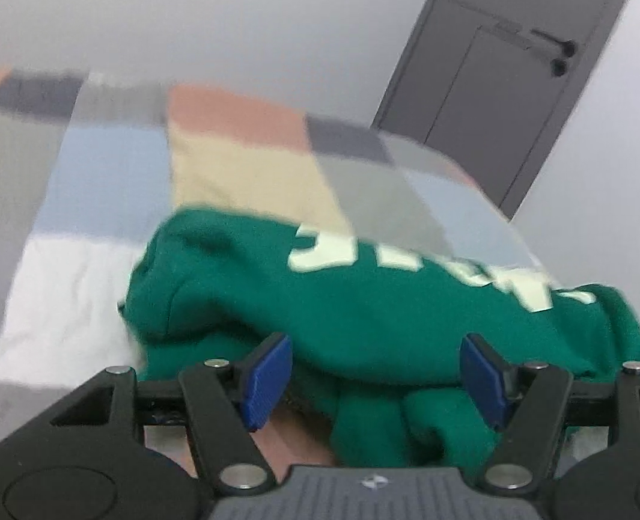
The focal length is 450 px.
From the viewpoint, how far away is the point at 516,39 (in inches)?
47.16

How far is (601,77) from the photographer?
0.938m

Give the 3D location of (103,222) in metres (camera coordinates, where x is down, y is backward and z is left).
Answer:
(-0.040, -0.463, 0.249)

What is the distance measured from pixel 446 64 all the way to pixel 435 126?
24.9 cm

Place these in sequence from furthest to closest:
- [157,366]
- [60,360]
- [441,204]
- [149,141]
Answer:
1. [441,204]
2. [149,141]
3. [60,360]
4. [157,366]

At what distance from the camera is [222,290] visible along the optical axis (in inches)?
10.48

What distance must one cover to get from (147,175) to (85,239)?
5.66 inches

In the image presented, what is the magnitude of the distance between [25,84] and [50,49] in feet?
3.351

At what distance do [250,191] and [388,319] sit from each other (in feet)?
1.125

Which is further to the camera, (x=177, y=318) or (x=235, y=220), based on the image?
(x=235, y=220)

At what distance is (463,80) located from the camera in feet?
4.711

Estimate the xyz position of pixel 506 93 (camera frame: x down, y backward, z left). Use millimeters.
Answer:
(-531, -1250, -581)

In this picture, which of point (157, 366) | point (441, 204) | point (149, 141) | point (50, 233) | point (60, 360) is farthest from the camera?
point (441, 204)

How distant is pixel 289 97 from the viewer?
181.2cm

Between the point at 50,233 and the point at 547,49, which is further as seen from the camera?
the point at 547,49

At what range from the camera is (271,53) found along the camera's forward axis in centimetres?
166.1

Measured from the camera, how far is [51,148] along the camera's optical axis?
0.526 metres

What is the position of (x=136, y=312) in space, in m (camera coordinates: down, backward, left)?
(0.036, -0.282, 0.125)

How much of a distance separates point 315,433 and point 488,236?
1.600 feet

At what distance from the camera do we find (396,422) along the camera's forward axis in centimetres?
28.2

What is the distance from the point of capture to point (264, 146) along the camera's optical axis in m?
0.678

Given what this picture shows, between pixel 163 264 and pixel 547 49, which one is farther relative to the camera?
pixel 547 49

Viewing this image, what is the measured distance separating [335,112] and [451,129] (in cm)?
61.3
